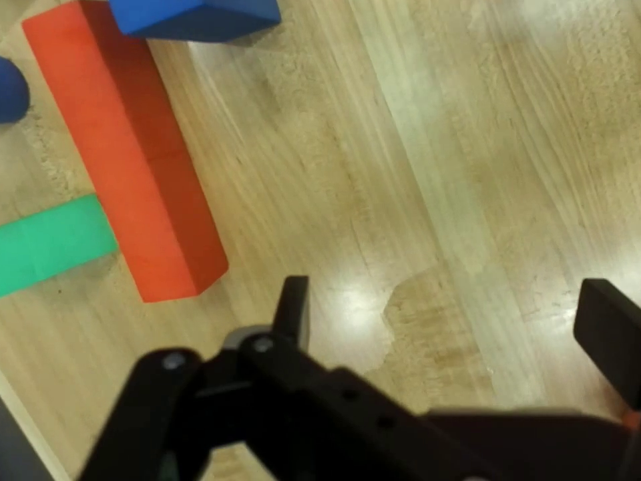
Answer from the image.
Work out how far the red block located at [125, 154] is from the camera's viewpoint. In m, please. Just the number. 0.250
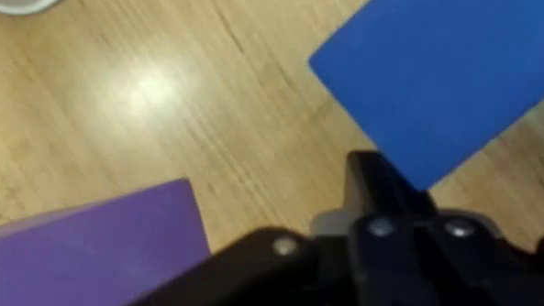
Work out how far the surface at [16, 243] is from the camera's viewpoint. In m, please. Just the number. 0.222
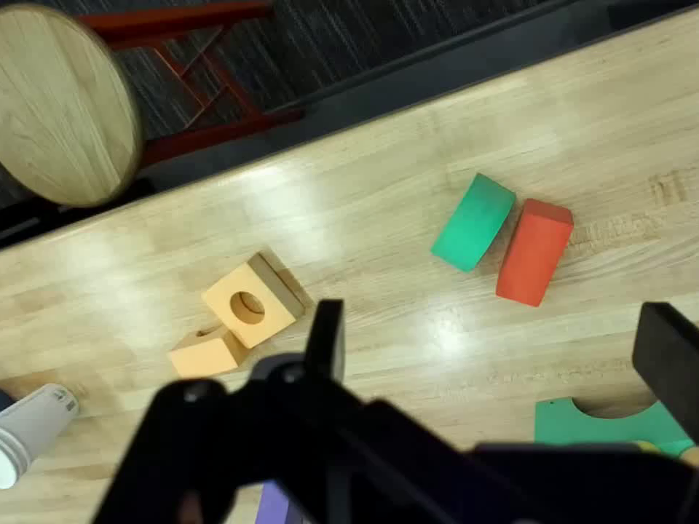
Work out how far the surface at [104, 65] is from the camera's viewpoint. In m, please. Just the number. 0.897
